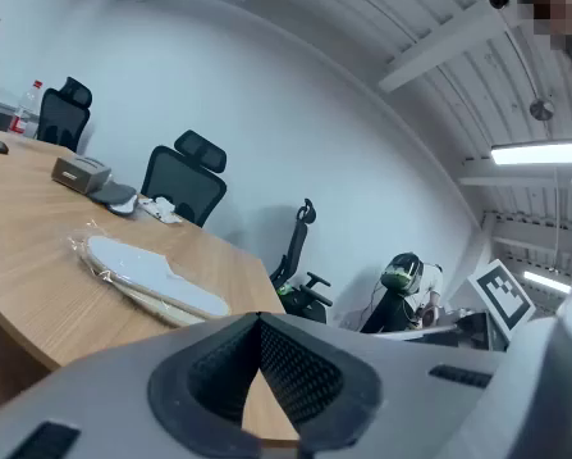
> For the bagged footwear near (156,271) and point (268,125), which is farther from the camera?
Point (268,125) is the farther one.
